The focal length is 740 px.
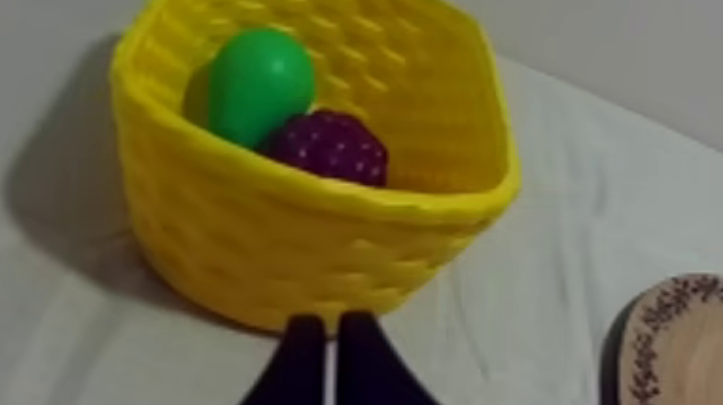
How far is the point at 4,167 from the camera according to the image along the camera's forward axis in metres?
0.369

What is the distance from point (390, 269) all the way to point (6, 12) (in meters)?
0.354

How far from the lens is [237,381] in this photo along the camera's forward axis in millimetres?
324

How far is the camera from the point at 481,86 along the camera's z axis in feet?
1.275

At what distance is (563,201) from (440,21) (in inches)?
6.86

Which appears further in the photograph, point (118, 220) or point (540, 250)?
point (540, 250)

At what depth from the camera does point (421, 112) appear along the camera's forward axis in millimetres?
447

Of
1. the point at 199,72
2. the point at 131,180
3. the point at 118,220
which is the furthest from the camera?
the point at 199,72

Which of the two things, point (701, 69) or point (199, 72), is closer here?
point (199, 72)

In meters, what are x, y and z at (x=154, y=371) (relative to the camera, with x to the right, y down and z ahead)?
(-0.091, 0.076, 0.311)

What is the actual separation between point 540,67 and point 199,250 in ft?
1.568

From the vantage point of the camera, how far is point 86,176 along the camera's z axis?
386mm

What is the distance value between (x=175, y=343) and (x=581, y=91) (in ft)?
1.654

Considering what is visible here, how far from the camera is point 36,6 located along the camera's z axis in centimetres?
49.3

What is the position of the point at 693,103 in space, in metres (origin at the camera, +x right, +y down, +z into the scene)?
(0.342, -0.097, 0.691)

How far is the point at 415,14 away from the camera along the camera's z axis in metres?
0.450

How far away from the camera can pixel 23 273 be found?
1.062 feet

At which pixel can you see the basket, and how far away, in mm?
[245,239], 294 mm
